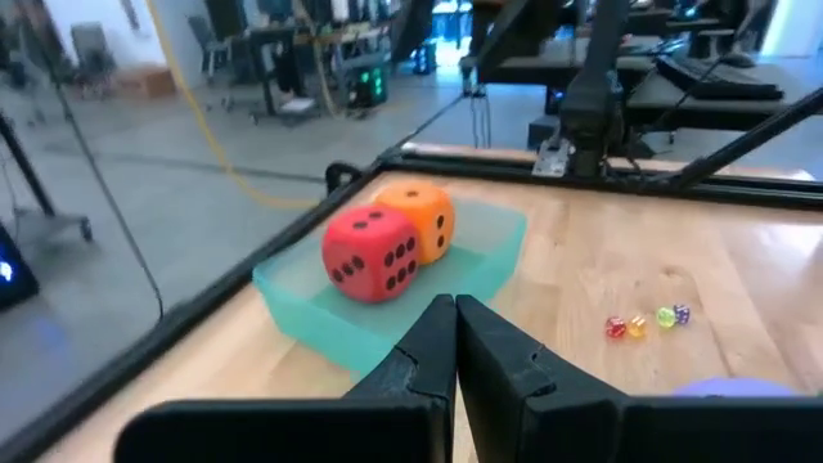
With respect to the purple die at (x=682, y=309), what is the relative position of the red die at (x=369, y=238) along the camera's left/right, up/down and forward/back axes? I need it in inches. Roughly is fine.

Left: 12 in / up: 3 in / forward: 0 in.

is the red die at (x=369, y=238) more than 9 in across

No.

